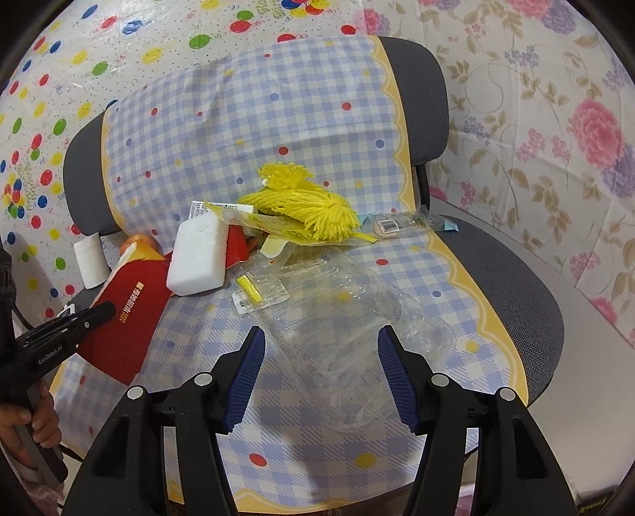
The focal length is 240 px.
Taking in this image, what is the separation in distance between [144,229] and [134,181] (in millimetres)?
103

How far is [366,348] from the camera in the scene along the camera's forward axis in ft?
0.665

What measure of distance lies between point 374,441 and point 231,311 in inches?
7.40

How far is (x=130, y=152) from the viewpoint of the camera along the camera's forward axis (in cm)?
30.6

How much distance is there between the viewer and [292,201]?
28.0cm

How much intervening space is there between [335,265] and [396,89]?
320 millimetres

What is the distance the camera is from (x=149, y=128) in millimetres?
293

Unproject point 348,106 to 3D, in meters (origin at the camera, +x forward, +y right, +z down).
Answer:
(0.333, 0.045, -0.268)

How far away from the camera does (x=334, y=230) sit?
26.5 centimetres

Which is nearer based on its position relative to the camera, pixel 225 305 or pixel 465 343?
pixel 465 343

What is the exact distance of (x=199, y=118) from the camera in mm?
304

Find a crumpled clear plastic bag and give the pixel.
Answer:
(349, 337)

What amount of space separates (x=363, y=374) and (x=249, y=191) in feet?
1.110

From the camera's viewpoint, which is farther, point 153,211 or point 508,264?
point 153,211

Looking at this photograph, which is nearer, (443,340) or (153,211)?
(443,340)

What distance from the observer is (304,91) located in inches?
12.60

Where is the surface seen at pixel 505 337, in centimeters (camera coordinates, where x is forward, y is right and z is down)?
(17.6, 17.4, 6.2)

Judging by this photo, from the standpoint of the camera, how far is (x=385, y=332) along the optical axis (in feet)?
0.352
